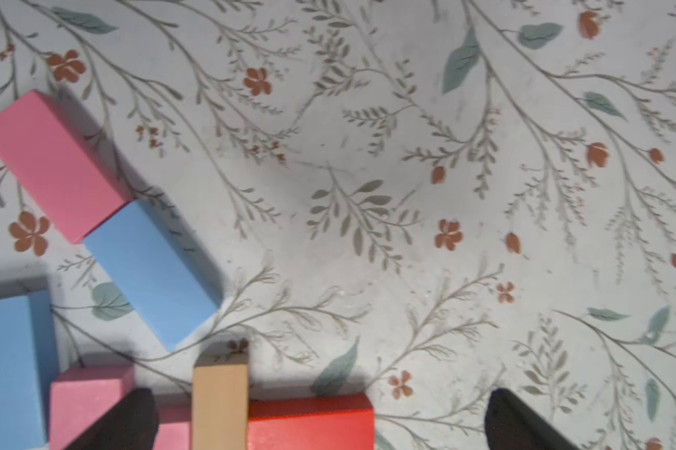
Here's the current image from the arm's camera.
Prompt: how far sideways is the tan block at (219,437) from the tool tip
Use a full sentence.
Response: Measured left/right from the fingertips, the tan block at (219,437) sits 4.5cm to the left.

Prompt: how far sideways is the pink block at (86,398) from the tool tip
Use a full sentence.
Response: Measured left/right from the fingertips, the pink block at (86,398) sits 10.0cm to the left.

Prompt: how far sideways is the red block at (311,439) from the tool tip
Use a full sentence.
Response: Measured left/right from the fingertips, the red block at (311,439) sits 0.3cm to the left.

Prompt: how far sideways is the blue block at (5,374) from the tool tip
Use a full sentence.
Response: Measured left/right from the fingertips, the blue block at (5,374) sits 13.1cm to the left.

Prompt: Question for the scene: gripper goes 1cm ahead in its facing direction — is the tan block at (219,437) still beyond it? Yes or no?
Response: yes

Prompt: What forward advance puts the fingertips level with the pink block at (86,398)? Use a full sentence.
Response: In the gripper's forward direction, the gap from the tips to the pink block at (86,398) measures 3.8cm.

Prompt: Would the blue block at (5,374) remain out ahead of the end effector after it moves 8cm forward? Yes or no?
Response: no

